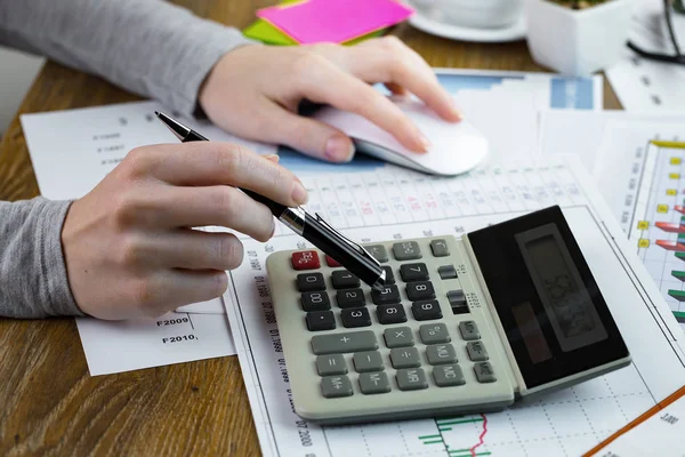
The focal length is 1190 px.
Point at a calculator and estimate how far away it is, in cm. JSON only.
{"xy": [444, 323], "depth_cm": 61.0}
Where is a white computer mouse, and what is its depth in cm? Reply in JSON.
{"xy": [440, 134], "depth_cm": 75.4}
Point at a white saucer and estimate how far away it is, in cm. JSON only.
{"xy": [468, 31], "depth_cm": 88.6}
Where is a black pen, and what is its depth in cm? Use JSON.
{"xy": [305, 223], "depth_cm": 61.2}
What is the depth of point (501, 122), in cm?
79.5
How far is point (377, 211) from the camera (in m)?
0.71
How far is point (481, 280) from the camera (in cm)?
63.5
